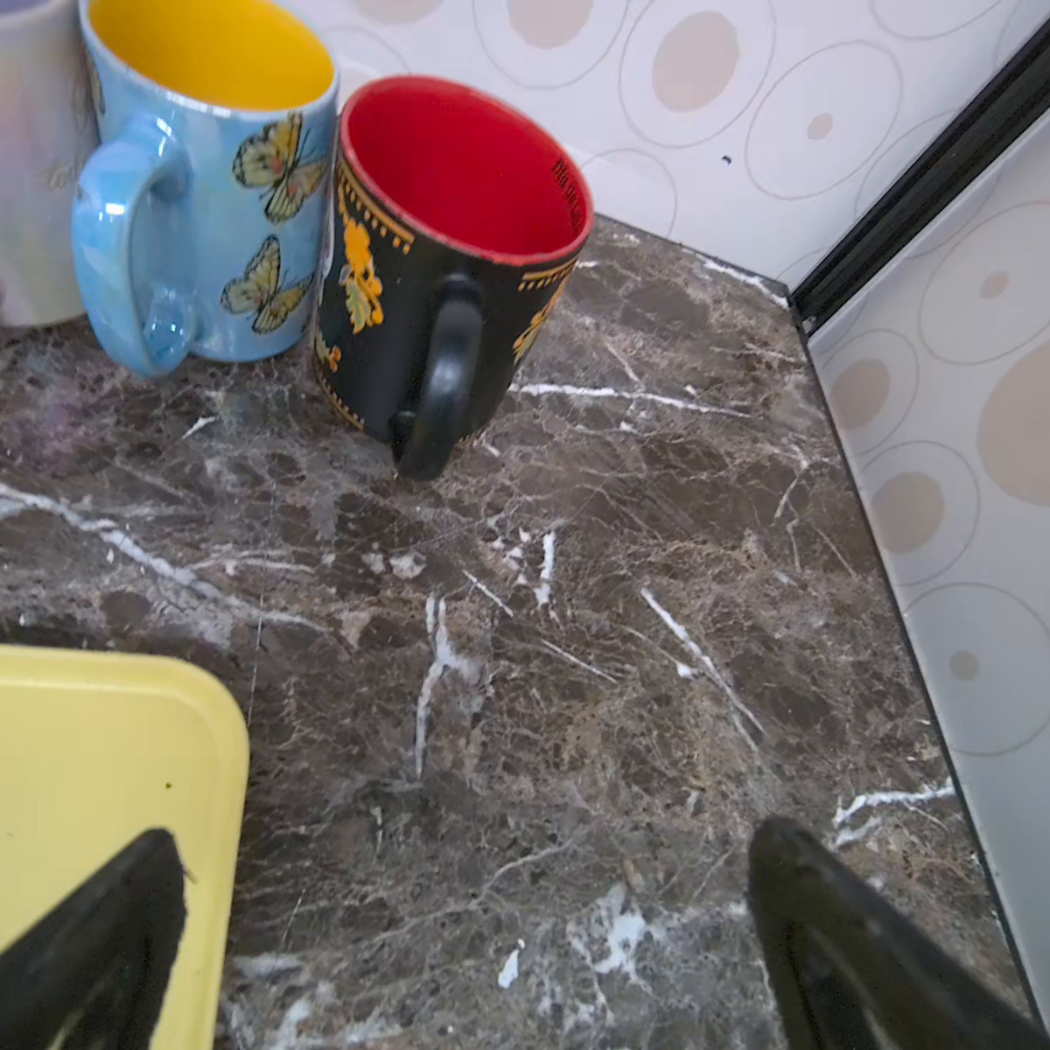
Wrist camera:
Prompt: Suppose the blue mug at (211,227) and a cup placed at the exact middle of the image trade positions. Which way does the blue mug at (211,227) travel, right or left?
Response: right

Prompt: To keep the red-lined mug at (447,273) from colliding with the blue mug at (211,227), which sideways direction in the image should it not be moved, right or left?
Response: left

